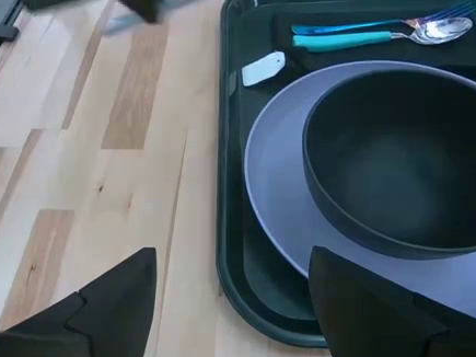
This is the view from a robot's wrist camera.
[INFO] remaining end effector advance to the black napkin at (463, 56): 13.0 inches.
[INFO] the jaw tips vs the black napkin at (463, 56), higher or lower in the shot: Lower.
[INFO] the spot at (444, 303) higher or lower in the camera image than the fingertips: Lower.
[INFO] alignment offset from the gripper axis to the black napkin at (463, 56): Right 11.2 inches, up 2.6 inches.
